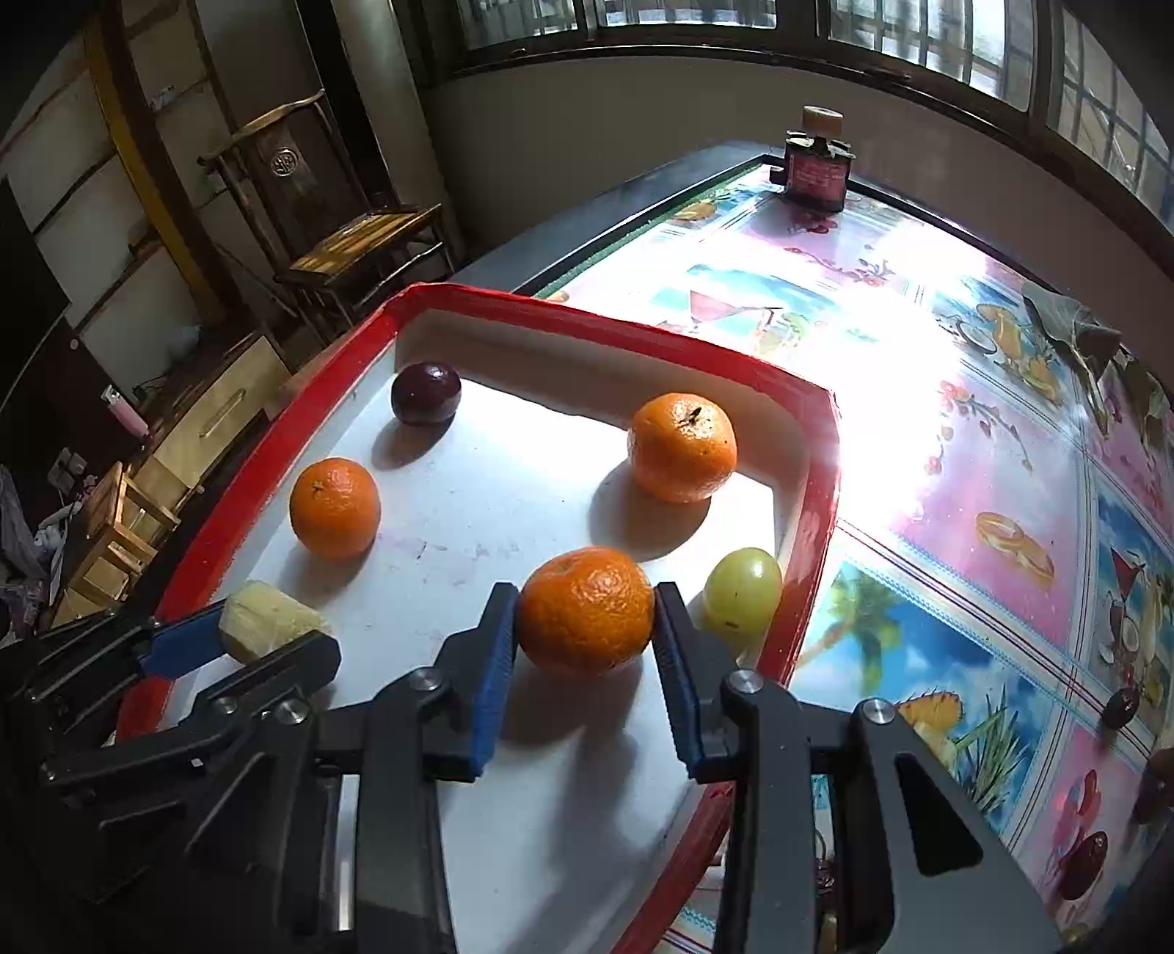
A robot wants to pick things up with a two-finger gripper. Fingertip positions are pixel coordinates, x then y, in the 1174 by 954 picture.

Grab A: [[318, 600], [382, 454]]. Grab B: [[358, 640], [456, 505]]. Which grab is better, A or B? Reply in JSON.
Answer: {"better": "A", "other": "misses"}

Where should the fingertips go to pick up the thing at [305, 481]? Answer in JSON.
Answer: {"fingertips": [[303, 580], [398, 465]]}

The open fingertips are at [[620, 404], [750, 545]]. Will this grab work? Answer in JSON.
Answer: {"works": true}

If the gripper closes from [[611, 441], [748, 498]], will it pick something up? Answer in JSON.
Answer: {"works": true}

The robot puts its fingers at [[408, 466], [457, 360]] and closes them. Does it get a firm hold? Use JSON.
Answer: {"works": true}

